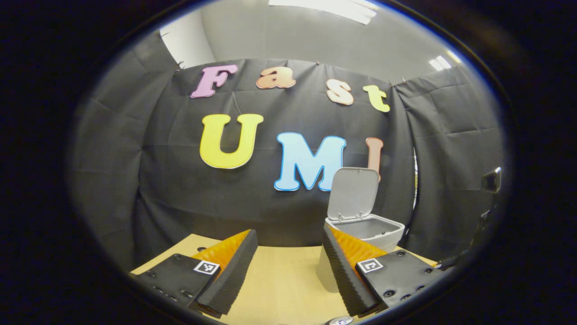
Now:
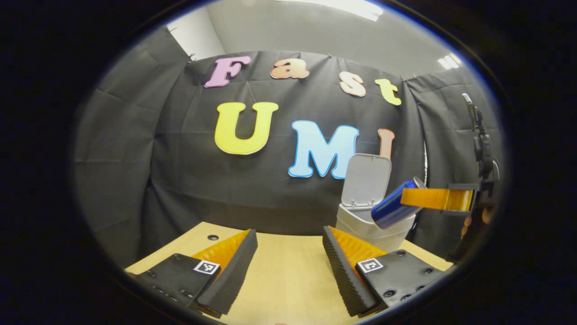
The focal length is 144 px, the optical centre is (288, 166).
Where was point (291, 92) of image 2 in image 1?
[277, 102]
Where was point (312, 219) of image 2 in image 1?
[299, 232]
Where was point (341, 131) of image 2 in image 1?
[328, 142]
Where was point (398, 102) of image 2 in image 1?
[387, 108]
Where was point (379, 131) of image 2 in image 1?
[367, 140]
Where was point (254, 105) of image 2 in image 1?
[239, 118]
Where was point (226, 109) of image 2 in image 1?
[211, 121]
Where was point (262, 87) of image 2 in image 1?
[247, 98]
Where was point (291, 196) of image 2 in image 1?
[278, 209]
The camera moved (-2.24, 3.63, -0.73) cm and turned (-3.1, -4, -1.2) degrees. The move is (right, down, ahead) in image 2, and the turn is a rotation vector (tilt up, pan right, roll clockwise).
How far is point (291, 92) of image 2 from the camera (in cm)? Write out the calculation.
Match in image 1: (277, 102)
Lens distortion: too large to triangulate
Depth ≈ 78.3 cm
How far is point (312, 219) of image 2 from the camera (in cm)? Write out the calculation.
Match in image 1: (299, 232)
Lens distortion: too large to triangulate
Depth ≈ 75.1 cm
